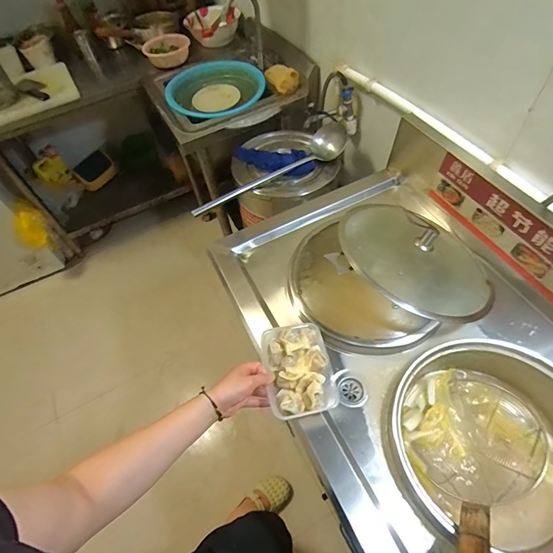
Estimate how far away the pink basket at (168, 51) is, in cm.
140.3
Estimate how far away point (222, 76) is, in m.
1.252
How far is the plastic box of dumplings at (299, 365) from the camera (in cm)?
62.6
